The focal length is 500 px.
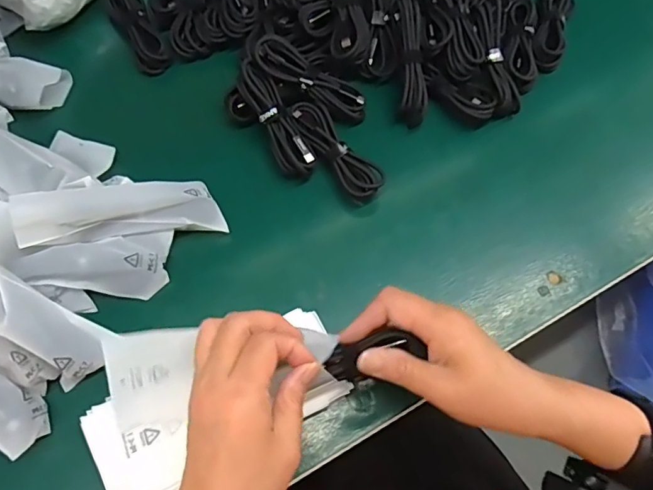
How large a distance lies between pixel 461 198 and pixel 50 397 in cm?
38.0

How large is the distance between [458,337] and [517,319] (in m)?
0.13

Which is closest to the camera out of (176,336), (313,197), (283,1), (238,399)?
(238,399)

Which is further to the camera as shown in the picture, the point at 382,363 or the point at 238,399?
the point at 382,363

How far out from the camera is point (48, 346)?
34.5cm

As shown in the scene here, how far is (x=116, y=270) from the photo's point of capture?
384mm

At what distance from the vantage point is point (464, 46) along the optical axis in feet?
1.57

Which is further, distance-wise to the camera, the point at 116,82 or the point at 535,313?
the point at 116,82

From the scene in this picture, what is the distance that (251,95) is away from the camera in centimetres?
44.9

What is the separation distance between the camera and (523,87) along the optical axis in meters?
0.50

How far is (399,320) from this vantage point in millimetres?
319

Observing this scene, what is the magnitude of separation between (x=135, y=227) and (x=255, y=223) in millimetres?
99

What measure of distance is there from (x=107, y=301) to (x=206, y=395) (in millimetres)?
168

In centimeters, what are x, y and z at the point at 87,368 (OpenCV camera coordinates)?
(-17.6, 9.0, 35.9)

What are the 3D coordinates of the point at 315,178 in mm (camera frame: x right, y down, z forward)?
(-11, -61, 461)

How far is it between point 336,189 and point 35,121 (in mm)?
303

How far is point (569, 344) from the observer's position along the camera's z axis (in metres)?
1.19

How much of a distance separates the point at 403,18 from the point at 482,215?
200 millimetres

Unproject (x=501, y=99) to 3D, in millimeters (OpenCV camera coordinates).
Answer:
(166, -137, 477)

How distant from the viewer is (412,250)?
441 mm

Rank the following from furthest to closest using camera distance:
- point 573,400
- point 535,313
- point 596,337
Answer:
point 596,337 → point 535,313 → point 573,400

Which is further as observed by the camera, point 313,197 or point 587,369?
point 587,369

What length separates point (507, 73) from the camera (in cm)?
48.4
